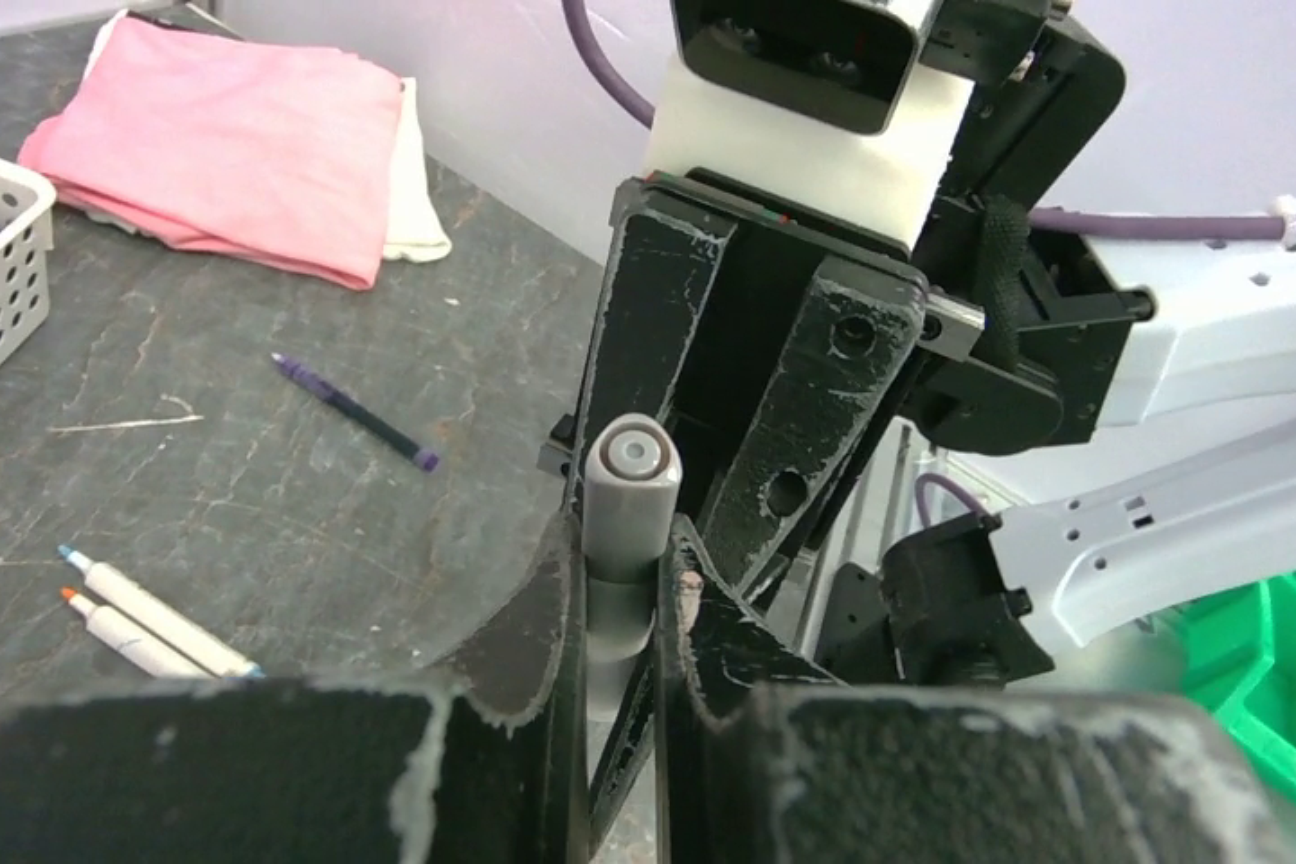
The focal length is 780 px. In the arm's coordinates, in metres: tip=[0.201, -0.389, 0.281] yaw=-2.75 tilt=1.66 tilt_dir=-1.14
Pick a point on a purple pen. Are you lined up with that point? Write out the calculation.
Purple pen: at (353, 413)
Where the gripper would land, going straight down: below the picture
Gap right in the picture ≈ -0.077 m
Gap up in the picture ≈ 0.248 m
Picture right, in the arm's axes = (cos(yaw), sin(yaw)) = (cos(-2.75), sin(-2.75)) = (-0.924, -0.382)
Picture up, in the arm's axes = (-sin(yaw), cos(yaw)) = (0.382, -0.924)
Move = gap right × picture right + gap up × picture up = -0.077 × (-0.924, -0.382) + 0.248 × (0.382, -0.924) = (0.166, -0.200) m
Target = tip + move = (0.201, -0.389) + (0.166, -0.200) = (0.367, -0.589) m
Length of the move = √(0.166² + (-0.200)²) = 0.260 m
Lined up (within 0.02 m)? 0.260 ≥ 0.02, so no
